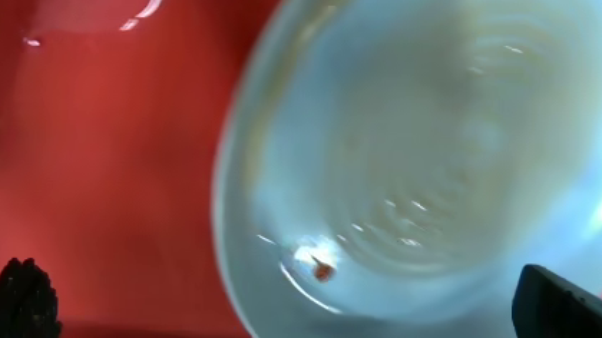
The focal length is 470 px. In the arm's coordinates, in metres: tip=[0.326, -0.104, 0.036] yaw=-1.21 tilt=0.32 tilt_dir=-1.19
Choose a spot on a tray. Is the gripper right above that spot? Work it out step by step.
Tray: at (82, 155)
Going straight down, the gripper lands at: (235, 190)
Offset right in the image: about -0.037 m
Offset up in the image: about 0.014 m
Image right, in the arm's axes = (cos(yaw), sin(yaw)) = (cos(-1.21), sin(-1.21)) = (0.353, -0.936)
Image up, in the arm's axes = (-sin(yaw), cos(yaw)) = (0.936, 0.353)
Move = offset right * image right + offset up * image up = -0.037 * (0.353, -0.936) + 0.014 * (0.936, 0.353) = (0.000, 0.040) m
Target = tip + move = (0.326, -0.104) + (0.000, 0.040) = (0.326, -0.064) m
Distance to move = sqrt(0.000^2 + 0.040^2) = 0.040 m
Lined up (within 0.02 m)? 0.040 >= 0.02, so no
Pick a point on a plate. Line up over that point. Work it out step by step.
Plate: at (470, 113)
Going straight down, the gripper lands at: (235, 190)
Offset right in the image: about 0.078 m
Offset up in the image: about 0.012 m
Image right, in the arm's axes = (cos(yaw), sin(yaw)) = (cos(-1.21), sin(-1.21)) = (0.353, -0.936)
Image up, in the arm's axes = (-sin(yaw), cos(yaw)) = (0.936, 0.353)
Move = offset right * image right + offset up * image up = 0.078 * (0.353, -0.936) + 0.012 * (0.936, 0.353) = (0.039, -0.069) m
Target = tip + move = (0.326, -0.104) + (0.039, -0.069) = (0.365, -0.173) m
Distance to move = sqrt(0.039^2 + (-0.069)^2) = 0.079 m
Lined up already (within 0.02 m)? 0.079 >= 0.02, so no
